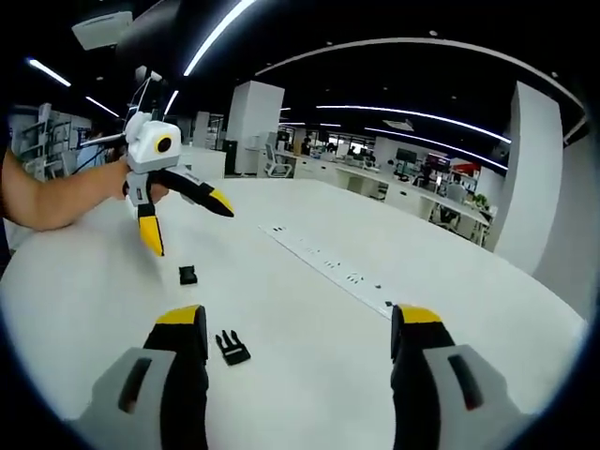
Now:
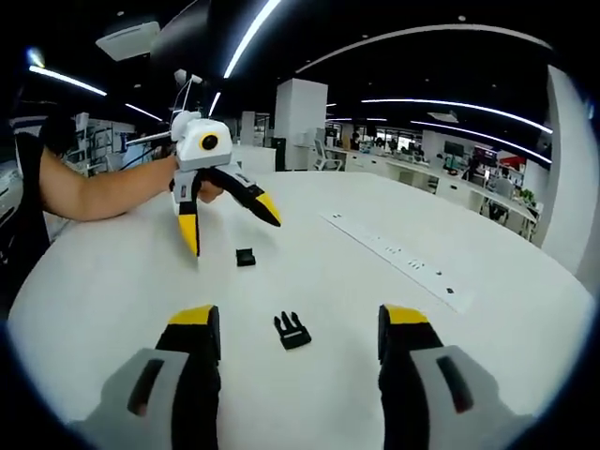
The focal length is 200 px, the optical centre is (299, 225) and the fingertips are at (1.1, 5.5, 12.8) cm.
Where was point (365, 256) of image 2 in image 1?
[304, 271]
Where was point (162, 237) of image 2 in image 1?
[117, 246]
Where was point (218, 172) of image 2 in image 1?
[169, 173]
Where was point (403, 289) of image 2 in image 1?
[342, 303]
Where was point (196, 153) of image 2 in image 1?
[151, 155]
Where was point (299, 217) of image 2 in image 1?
[242, 228]
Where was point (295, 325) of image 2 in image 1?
[235, 343]
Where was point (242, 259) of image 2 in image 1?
[184, 277]
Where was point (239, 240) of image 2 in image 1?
[183, 254]
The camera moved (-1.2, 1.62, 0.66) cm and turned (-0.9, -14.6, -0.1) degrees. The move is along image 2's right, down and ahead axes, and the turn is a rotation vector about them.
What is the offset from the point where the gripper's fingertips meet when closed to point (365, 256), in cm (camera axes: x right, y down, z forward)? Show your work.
Match in image 1: (304, 271)
Lens distortion: too large to triangulate
Estimated depth ≈ 23.7 cm
Right of the camera ≈ 8.2 cm
Down from the camera ≈ 3.9 cm
Offset = (right, down, depth) − fingertips = (8.2, 3.9, 23.7) − (1.1, 5.5, 12.8) = (7.1, -1.6, 10.9) cm
Between the fingers? no
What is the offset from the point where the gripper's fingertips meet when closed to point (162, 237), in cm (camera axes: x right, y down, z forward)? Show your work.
Match in image 1: (117, 246)
Lens distortion: too large to triangulate
Estimated depth ≈ 24.4 cm
Right of the camera ≈ -20.1 cm
Down from the camera ≈ 1.9 cm
Offset = (right, down, depth) − fingertips = (-20.1, 1.9, 24.4) − (1.1, 5.5, 12.8) = (-21.2, -3.6, 11.6) cm
Between the fingers? no
